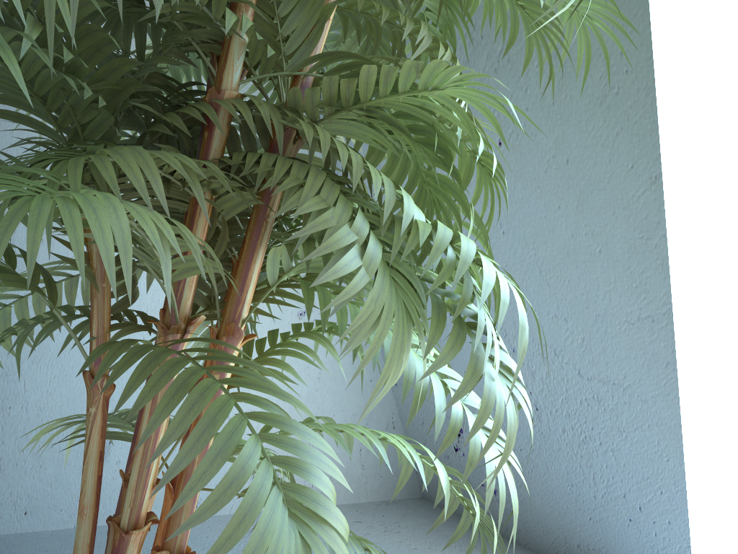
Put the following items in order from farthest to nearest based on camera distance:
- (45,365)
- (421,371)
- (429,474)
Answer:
(45,365), (429,474), (421,371)

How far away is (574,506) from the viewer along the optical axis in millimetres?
2074

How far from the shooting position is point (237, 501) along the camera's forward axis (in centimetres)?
208

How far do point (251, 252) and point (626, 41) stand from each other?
3.31 ft

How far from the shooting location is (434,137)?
74cm

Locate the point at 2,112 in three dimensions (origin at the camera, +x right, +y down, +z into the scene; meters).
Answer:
(-0.33, -0.15, 0.58)

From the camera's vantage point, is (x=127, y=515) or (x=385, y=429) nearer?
(x=127, y=515)

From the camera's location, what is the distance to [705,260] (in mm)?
1621

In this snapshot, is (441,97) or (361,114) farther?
(361,114)

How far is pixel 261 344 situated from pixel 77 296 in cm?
104

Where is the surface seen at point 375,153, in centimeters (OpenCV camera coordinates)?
(1, -16, 81)

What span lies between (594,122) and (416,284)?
1061 mm

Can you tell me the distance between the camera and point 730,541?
2065 millimetres

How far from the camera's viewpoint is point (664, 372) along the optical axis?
161cm

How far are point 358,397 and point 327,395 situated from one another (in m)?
0.16

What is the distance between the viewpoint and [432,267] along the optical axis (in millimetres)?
2041

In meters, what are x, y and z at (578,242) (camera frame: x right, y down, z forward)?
(0.53, -0.09, 1.61)

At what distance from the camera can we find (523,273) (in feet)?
5.86

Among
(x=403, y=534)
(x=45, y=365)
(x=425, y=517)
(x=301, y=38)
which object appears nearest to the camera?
(x=301, y=38)

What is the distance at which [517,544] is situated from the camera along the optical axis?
7.81ft

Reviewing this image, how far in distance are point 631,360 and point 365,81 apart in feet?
4.23

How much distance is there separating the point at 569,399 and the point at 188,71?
4.65 ft

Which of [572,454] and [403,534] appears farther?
[403,534]
